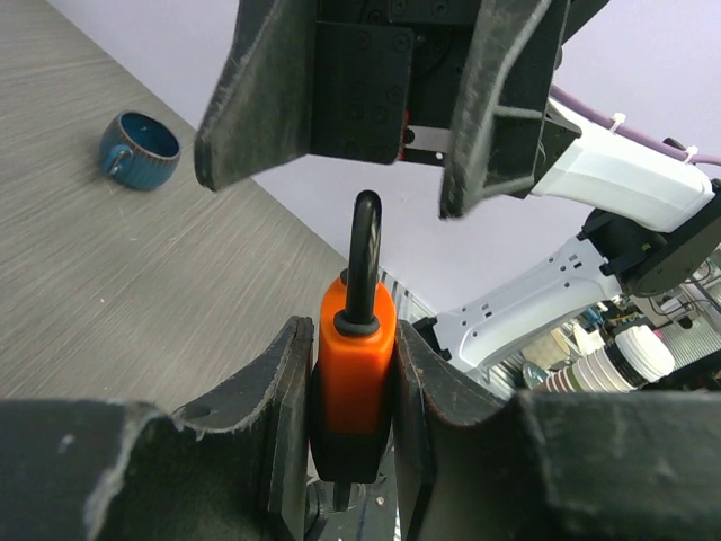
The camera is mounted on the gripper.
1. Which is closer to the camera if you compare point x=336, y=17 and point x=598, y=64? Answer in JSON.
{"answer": "point x=336, y=17"}
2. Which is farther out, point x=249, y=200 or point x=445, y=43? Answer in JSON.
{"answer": "point x=249, y=200"}
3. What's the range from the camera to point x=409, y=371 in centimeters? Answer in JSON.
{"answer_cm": 9.6}
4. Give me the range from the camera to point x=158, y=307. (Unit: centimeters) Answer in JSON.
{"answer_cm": 46.4}
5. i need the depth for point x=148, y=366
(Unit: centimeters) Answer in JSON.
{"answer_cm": 41.6}
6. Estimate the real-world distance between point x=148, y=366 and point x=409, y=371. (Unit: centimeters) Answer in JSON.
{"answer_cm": 39.0}
